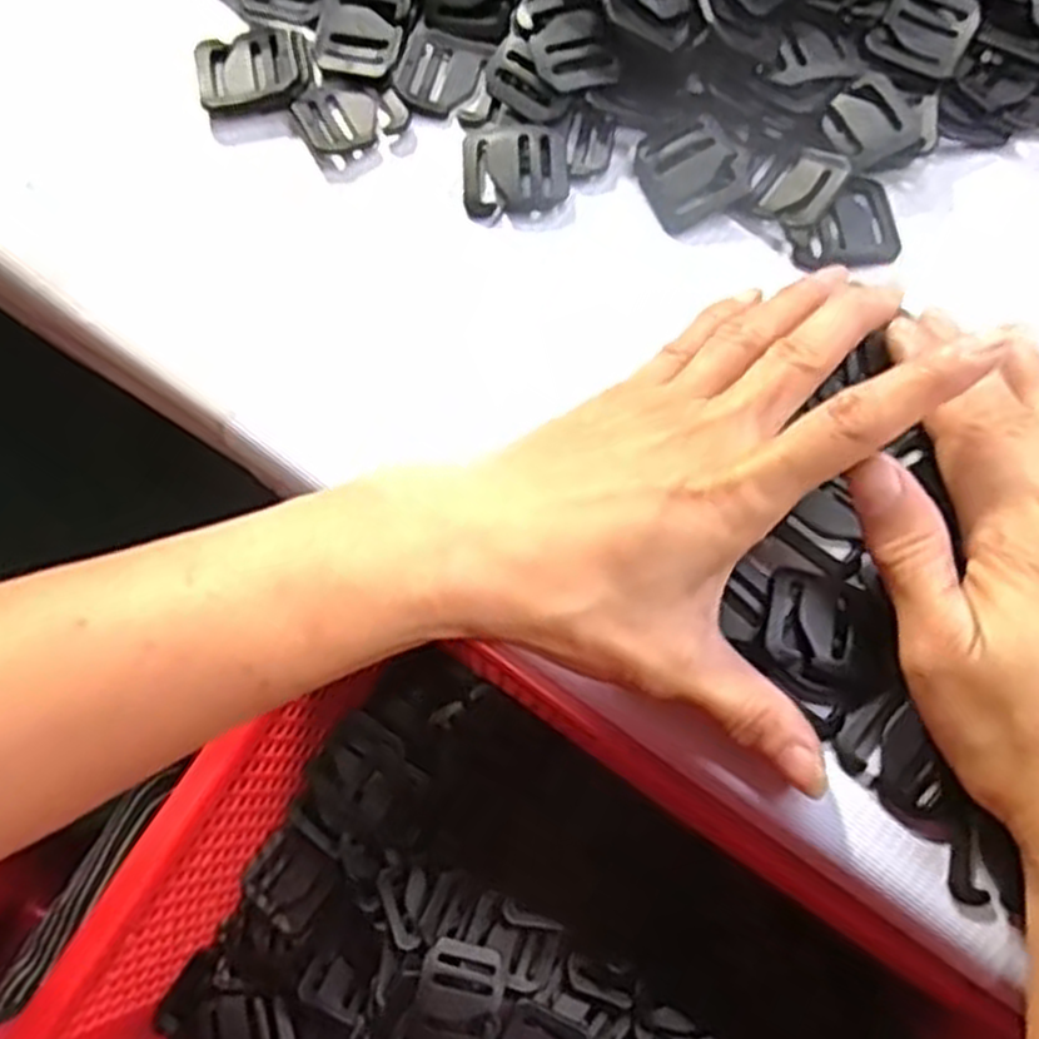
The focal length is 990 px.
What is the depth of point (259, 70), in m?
0.34
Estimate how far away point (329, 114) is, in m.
0.34
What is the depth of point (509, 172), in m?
0.33
